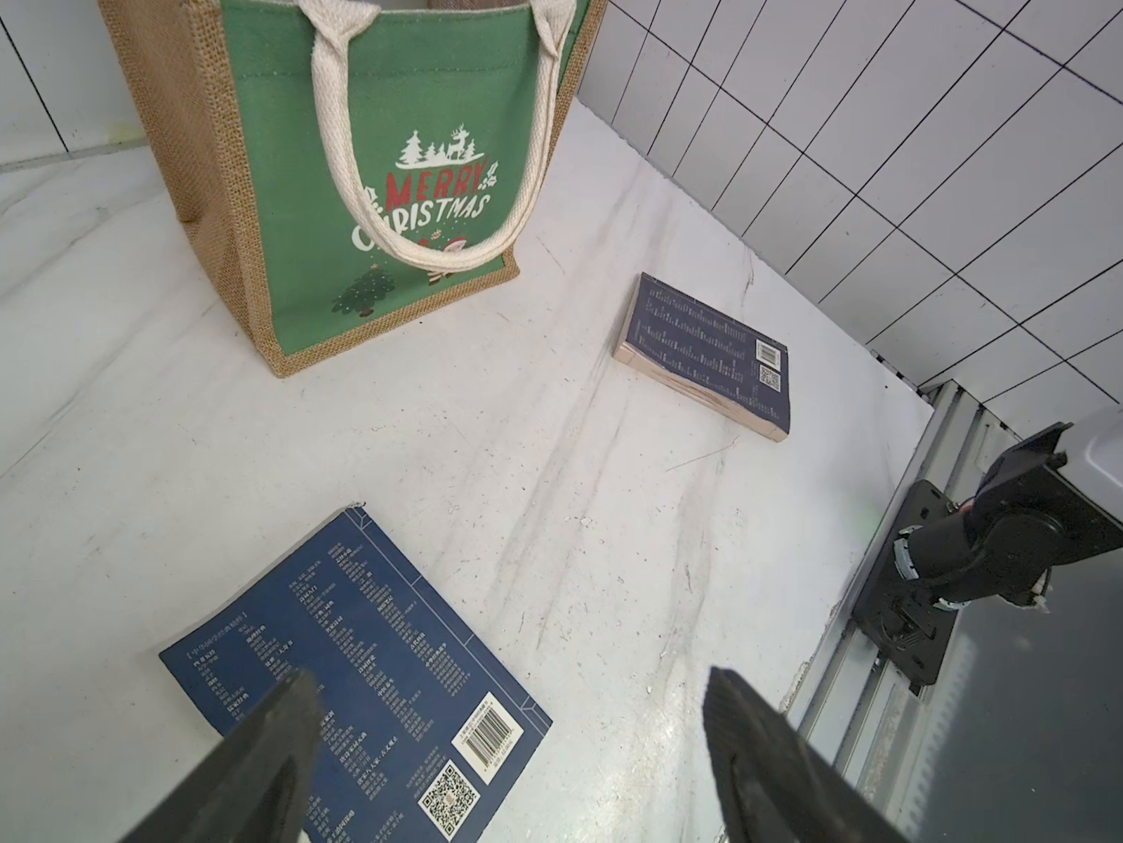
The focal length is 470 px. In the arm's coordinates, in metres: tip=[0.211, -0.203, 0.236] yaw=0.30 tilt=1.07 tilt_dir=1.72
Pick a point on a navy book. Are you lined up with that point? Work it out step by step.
Navy book: pixel (434, 727)
Going straight down, the gripper lands at: (404, 734)
Gap right in the picture ≈ 0.017 m
Gap up in the picture ≈ 0.003 m
Picture right, in the arm's axes = (cos(yaw), sin(yaw)) = (cos(0.30), sin(0.30)) = (0.955, 0.296)
Picture up, in the arm's axes = (-sin(yaw), cos(yaw)) = (-0.296, 0.955)
Move = gap right × picture right + gap up × picture up = 0.017 × (0.955, 0.296) + 0.003 × (-0.296, 0.955) = (0.015, 0.008) m
Goal = tip + move = (0.211, -0.203) + (0.015, 0.008) = (0.226, -0.195) m
Distance to move = √(0.015² + 0.008²) = 0.017 m
Lined up (within 0.02 m)? 0.017 < 0.02, so yes
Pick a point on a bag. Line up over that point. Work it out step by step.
Bag: pixel (354, 180)
Going straight down, the gripper lands at: (404, 734)
Gap right in the picture ≈ -0.064 m
Gap up in the picture ≈ 0.210 m
Picture right, in the arm's axes = (cos(yaw), sin(yaw)) = (cos(0.30), sin(0.30)) = (0.955, 0.296)
Picture up, in the arm's axes = (-sin(yaw), cos(yaw)) = (-0.296, 0.955)
Move = gap right × picture right + gap up × picture up = -0.064 × (0.955, 0.296) + 0.210 × (-0.296, 0.955) = (-0.123, 0.182) m
Goal = tip + move = (0.211, -0.203) + (-0.123, 0.182) = (0.088, -0.021) m
Distance to move = √((-0.123)² + 0.182²) = 0.220 m
Already lined up (within 0.02 m)? 0.220 ≥ 0.02, so no
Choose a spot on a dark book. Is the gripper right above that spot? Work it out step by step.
Dark book: pixel (682, 343)
Going straight down, the gripper lands at: (404, 734)
Gap right in the picture ≈ 0.240 m
Gap up in the picture ≈ 0.315 m
Picture right, in the arm's axes = (cos(yaw), sin(yaw)) = (cos(0.30), sin(0.30)) = (0.955, 0.296)
Picture up, in the arm's axes = (-sin(yaw), cos(yaw)) = (-0.296, 0.955)
Move = gap right × picture right + gap up × picture up = 0.240 × (0.955, 0.296) + 0.315 × (-0.296, 0.955) = (0.136, 0.372) m
Goal = tip + move = (0.211, -0.203) + (0.136, 0.372) = (0.347, 0.169) m
Distance to move = √(0.136² + 0.372²) = 0.396 m
Lined up (within 0.02 m)? 0.396 ≥ 0.02, so no
